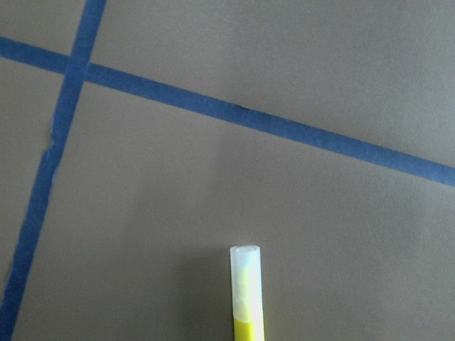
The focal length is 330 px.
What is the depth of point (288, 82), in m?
0.180
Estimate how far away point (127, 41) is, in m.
0.174
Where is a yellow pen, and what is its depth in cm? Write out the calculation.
Location: (245, 256)
Opposite edges: (232, 294), (261, 292)
Size in the image = √((261 - 232)² + (294 - 292)²) = 29 px
Real size ≈ 1.5 cm
Depth = focal length × real size / size in the image = 330 × 1.5 / 29 = 17.1 cm
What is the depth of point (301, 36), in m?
0.180
